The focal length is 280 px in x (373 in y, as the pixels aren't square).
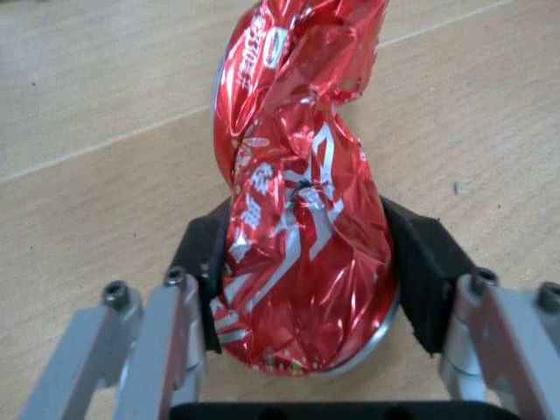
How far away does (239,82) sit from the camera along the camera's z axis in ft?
0.362

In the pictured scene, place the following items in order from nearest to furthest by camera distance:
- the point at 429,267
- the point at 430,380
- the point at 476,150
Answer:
the point at 429,267, the point at 430,380, the point at 476,150

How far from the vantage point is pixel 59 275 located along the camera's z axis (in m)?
0.129

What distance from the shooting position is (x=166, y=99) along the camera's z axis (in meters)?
0.164

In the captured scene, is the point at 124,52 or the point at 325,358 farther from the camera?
the point at 124,52

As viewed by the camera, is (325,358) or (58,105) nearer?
(325,358)

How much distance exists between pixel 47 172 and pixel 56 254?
40 millimetres

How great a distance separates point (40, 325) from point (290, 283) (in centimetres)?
11.3

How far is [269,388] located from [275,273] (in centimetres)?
4.2

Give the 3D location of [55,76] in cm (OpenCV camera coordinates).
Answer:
(-14.1, -6.5, 17.8)

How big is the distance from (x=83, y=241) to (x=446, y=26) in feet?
0.733

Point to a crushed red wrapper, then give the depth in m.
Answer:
[302, 227], 0.094 m

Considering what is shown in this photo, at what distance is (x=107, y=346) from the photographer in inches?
2.93

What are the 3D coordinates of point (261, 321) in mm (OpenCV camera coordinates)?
(-5, 27, 91)

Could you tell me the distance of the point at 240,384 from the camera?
0.111 m

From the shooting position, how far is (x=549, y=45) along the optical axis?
16.0 cm

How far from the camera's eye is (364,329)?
93 millimetres

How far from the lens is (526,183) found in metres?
0.130
